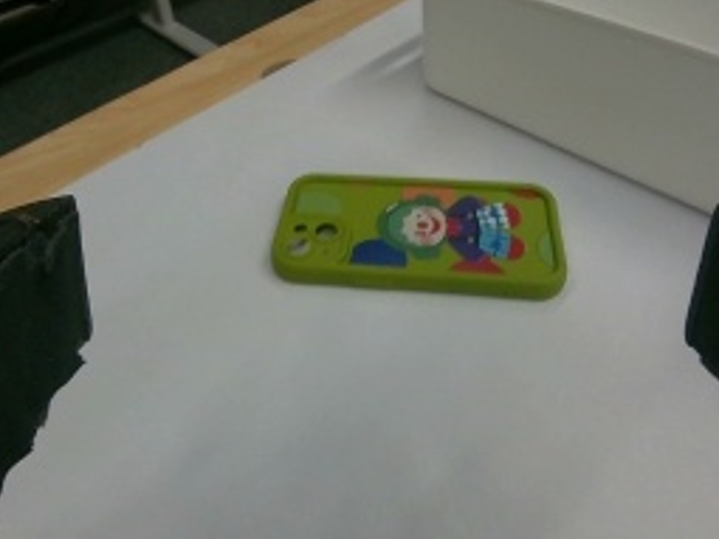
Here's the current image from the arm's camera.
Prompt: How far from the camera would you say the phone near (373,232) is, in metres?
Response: 0.330 m

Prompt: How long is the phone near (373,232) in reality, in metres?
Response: 0.150 m

